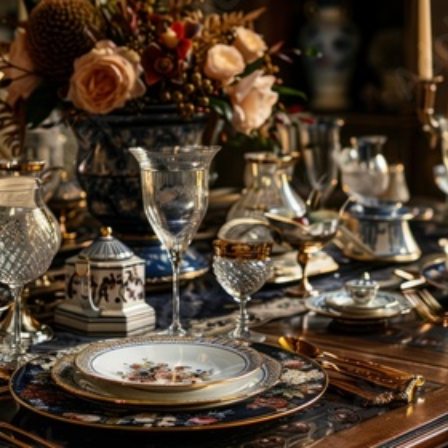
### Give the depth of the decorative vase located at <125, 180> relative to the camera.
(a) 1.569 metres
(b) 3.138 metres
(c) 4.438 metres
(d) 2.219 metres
d

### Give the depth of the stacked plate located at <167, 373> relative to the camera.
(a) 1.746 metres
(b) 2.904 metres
a

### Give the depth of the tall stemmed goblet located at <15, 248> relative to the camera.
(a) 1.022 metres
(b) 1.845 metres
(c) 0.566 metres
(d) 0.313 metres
b

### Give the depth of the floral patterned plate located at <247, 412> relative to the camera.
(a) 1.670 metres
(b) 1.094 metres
a

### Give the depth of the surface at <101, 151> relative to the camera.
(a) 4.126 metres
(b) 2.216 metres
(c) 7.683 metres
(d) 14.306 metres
b

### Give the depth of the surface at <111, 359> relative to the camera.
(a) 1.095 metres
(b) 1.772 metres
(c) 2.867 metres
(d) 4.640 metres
b

